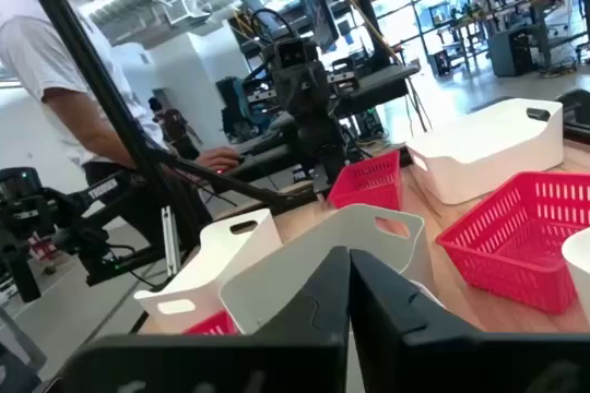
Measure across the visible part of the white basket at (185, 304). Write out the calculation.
Actual size ≈ 21.4 cm
Edges: (156, 321), (270, 214)
Apparent size = sqrt((270 - 156)^2 + (321 - 214)^2) = 156 px
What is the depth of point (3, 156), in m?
4.155
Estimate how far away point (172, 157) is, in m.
0.730
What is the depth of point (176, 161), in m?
0.733
